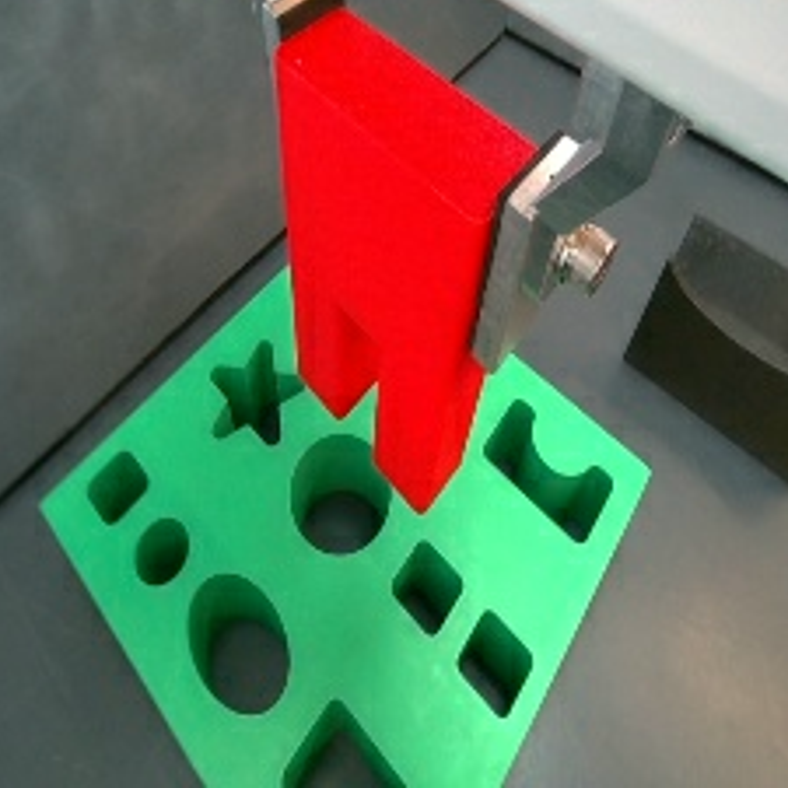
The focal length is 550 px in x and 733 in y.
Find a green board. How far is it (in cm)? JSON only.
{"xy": [208, 527], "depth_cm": 27.3}
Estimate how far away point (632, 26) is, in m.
0.065
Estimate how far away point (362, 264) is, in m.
0.144
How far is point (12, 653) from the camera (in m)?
0.290
